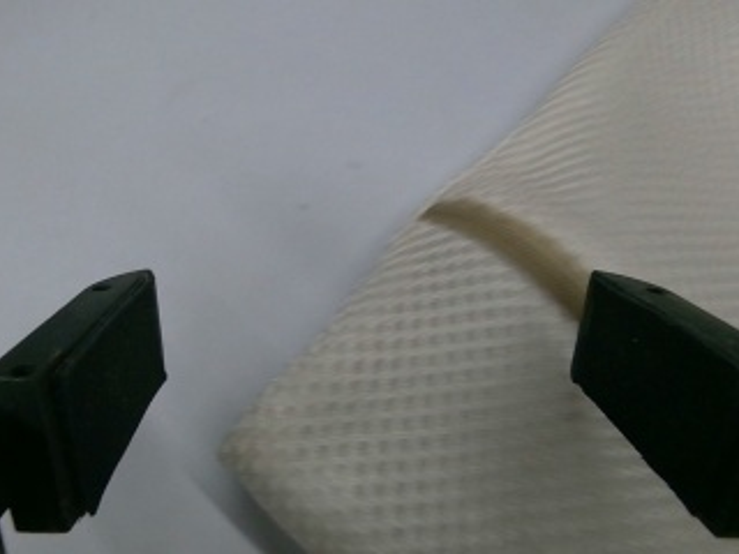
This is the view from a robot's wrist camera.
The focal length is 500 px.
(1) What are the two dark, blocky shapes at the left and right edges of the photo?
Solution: They are the fingers of the gripper.
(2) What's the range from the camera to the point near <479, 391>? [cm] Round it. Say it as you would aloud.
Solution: Thirteen centimetres
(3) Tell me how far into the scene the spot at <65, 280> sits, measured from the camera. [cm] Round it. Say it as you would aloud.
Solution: Fourteen centimetres
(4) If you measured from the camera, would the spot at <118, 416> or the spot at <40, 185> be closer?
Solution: The spot at <118, 416>
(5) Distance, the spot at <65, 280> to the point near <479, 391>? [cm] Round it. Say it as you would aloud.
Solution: Twelve centimetres
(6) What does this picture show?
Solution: A close-up of two black gripper fingers over a pale, textured, fabric-like item with a fold or opening in it, lying on a plain light surface.
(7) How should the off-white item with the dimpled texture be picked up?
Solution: Pinch an edge or fold gently.
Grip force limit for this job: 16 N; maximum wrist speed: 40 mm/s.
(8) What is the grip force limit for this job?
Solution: The grip force limit is 16 N.
